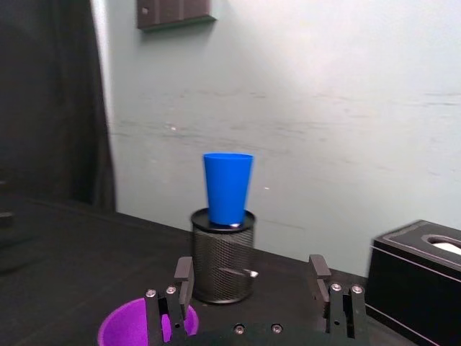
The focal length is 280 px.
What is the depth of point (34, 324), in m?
0.299
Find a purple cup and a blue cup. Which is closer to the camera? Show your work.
Purple cup: at (124, 328), depth ≈ 20.6 cm
Blue cup: at (227, 169), depth ≈ 32.4 cm
Comparison: 20.6 < 32.4
Closer to the camera: purple cup
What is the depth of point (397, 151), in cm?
60.4
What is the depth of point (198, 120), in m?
0.847
